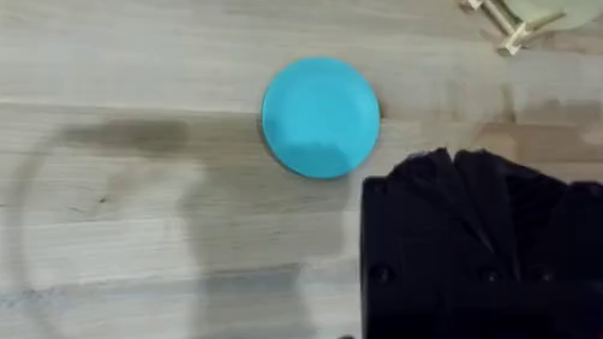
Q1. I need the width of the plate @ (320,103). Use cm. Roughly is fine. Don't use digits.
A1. Eleven centimetres

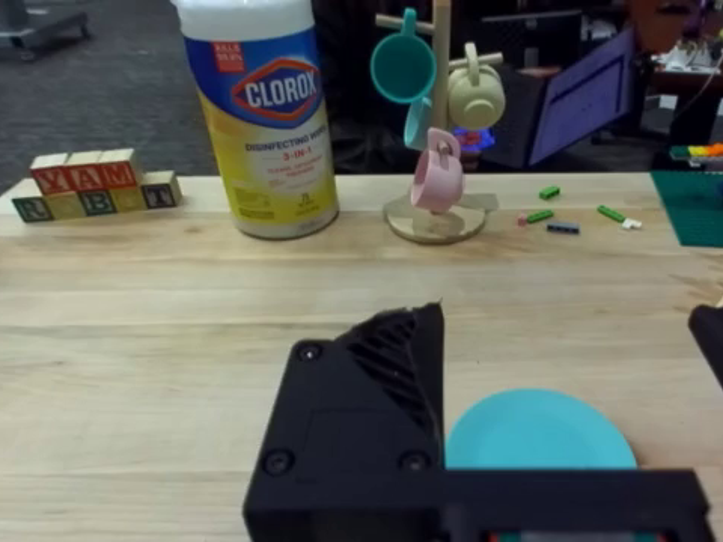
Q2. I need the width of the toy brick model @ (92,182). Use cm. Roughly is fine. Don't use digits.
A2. Seven centimetres

